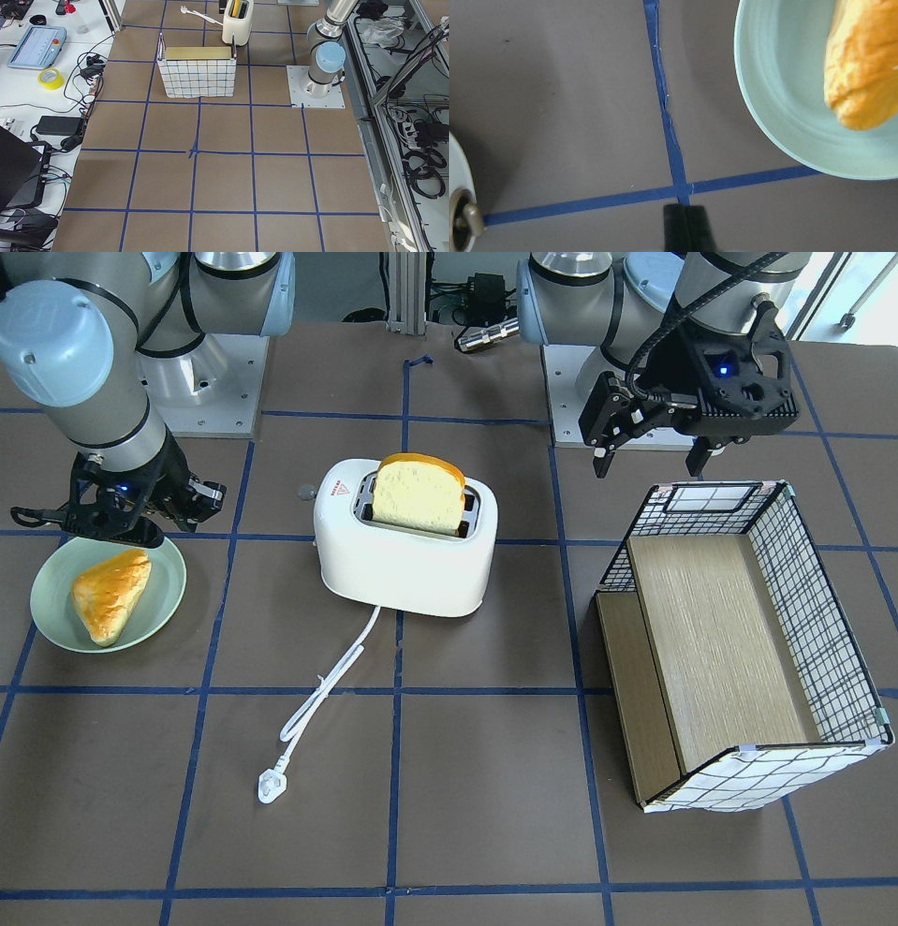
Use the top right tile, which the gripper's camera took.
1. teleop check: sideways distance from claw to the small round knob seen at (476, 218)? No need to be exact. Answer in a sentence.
Relative to the jaws, the side-to-side position of the small round knob seen at (476, 218) is 12 centimetres to the left.
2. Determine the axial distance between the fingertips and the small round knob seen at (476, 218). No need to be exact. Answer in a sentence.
Looking down the gripper's axis, the fingertips are behind the small round knob seen at (476, 218) by 9 centimetres.
